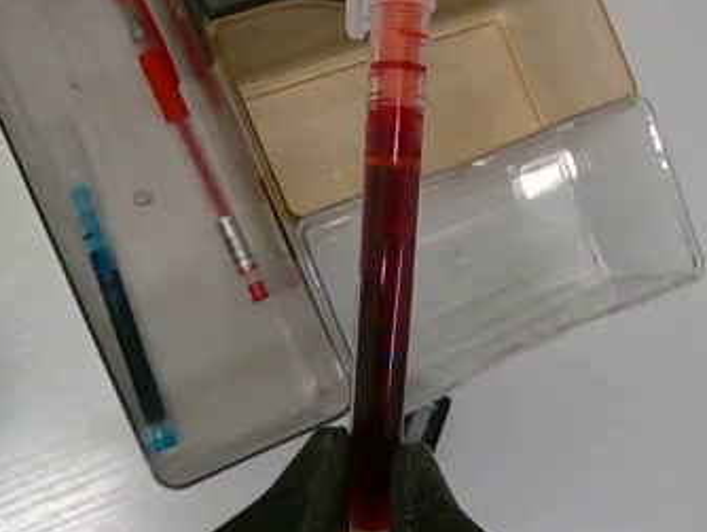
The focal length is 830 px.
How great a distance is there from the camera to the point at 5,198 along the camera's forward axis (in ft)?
1.150

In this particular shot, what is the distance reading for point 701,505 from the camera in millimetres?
394

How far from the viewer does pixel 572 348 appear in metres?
0.394

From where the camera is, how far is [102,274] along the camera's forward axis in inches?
13.72

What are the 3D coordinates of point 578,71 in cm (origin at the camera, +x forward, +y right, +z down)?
(37.6, 10.1, -8.6)

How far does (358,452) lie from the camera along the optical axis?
0.437 feet

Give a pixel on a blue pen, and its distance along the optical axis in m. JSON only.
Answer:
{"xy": [123, 299], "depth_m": 0.350}

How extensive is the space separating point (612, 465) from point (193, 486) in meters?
0.197

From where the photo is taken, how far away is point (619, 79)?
1.156 feet

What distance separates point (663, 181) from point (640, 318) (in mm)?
85

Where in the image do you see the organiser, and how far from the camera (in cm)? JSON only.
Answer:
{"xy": [572, 249], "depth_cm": 40.2}

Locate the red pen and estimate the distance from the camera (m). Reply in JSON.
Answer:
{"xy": [382, 249], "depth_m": 0.136}

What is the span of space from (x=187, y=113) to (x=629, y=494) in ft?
0.883

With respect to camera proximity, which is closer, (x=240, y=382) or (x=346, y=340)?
(x=346, y=340)

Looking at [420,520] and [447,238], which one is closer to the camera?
[420,520]

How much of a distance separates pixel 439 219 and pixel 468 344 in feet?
0.195

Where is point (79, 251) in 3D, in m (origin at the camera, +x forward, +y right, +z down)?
(0.351, -0.112, -0.005)

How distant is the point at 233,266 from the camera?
365mm

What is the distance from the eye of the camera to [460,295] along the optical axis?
38.5 cm
